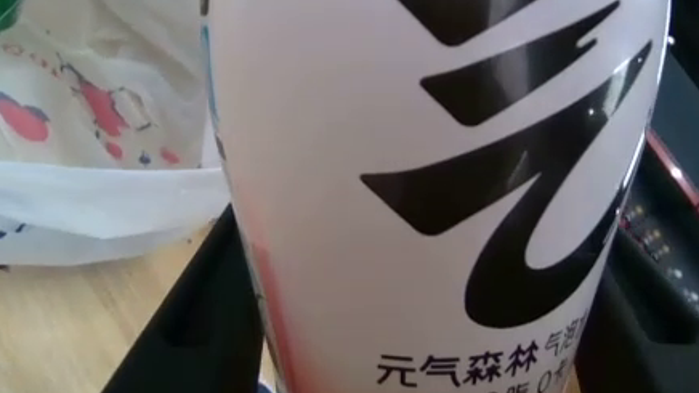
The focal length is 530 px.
Q: Measure the straight-line distance from the white bottle at x=438, y=161 to pixel x=42, y=127. Measure in inches. No need to be exact. Return JSON.
A: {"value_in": 12}
Q: State how much farther from the camera pixel x=66, y=87 is than pixel x=661, y=345. Measure in inches. No need to be exact. Return JSON.
A: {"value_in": 10}
Q: Camera-to-white bottle at x=438, y=161 range, in inches? No need to be exact. Return JSON.
A: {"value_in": 2}
Q: camera to pixel x=55, y=53 distance pls
Measure in inches. No need to be exact. Return JSON.
A: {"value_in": 14}
Q: From the camera, how far is pixel x=510, y=360, in inches? No need to be exact. Return JSON.
A: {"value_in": 3}
Q: Looking at this photo, is pixel x=106, y=321 farther from the camera than pixel x=302, y=28? Return JSON.
A: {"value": true}
